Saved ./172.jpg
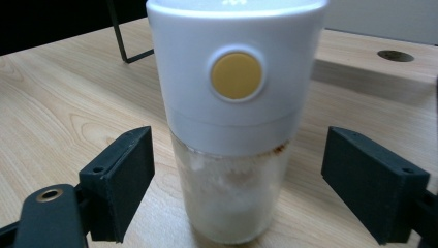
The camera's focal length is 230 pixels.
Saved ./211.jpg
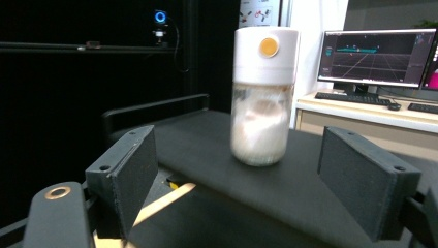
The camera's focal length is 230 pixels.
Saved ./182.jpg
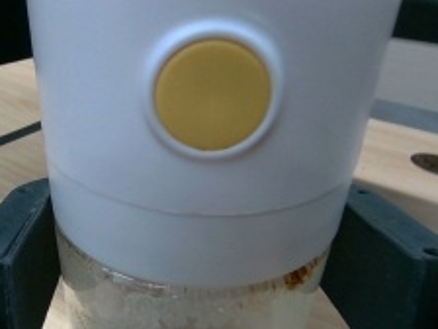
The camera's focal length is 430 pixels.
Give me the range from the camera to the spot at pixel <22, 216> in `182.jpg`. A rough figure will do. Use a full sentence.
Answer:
Looking through the camera, the spot at pixel <22, 216> in `182.jpg` is about 78 millimetres away.
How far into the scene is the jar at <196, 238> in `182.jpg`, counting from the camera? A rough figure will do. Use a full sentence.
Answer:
From the lens, the jar at <196, 238> in `182.jpg` is about 63 millimetres away.
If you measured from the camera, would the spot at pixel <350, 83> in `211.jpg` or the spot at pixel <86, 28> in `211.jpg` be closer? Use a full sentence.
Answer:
Of the spot at pixel <350, 83> in `211.jpg` and the spot at pixel <86, 28> in `211.jpg`, the camera is closer to the spot at pixel <86, 28> in `211.jpg`.
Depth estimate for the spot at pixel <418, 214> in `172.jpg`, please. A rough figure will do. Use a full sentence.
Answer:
The spot at pixel <418, 214> in `172.jpg` lies at roughly 64 millimetres from the camera.
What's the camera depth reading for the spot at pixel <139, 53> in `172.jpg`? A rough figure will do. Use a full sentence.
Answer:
The photo places the spot at pixel <139, 53> in `172.jpg` at a depth of 394 millimetres.
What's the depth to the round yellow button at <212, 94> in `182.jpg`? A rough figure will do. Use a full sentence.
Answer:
The photo places the round yellow button at <212, 94> in `182.jpg` at a depth of 54 millimetres.
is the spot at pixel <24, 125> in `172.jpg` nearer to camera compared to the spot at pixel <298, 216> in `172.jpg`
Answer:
no
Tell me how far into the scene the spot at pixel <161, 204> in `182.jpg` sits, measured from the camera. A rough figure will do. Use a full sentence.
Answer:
Seen from the camera, the spot at pixel <161, 204> in `182.jpg` lies at a depth of 61 millimetres.
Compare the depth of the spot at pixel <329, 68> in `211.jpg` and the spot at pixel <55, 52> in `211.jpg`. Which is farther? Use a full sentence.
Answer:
Between the spot at pixel <55, 52> in `211.jpg` and the spot at pixel <329, 68> in `211.jpg`, the one that lies farther from the camera is the spot at pixel <329, 68> in `211.jpg`.
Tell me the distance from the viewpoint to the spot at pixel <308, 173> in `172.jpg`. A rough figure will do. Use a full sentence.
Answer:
The range from the camera to the spot at pixel <308, 173> in `172.jpg` is 185 millimetres.
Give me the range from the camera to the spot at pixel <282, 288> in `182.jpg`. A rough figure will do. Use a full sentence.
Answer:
Looking through the camera, the spot at pixel <282, 288> in `182.jpg` is about 75 millimetres away.
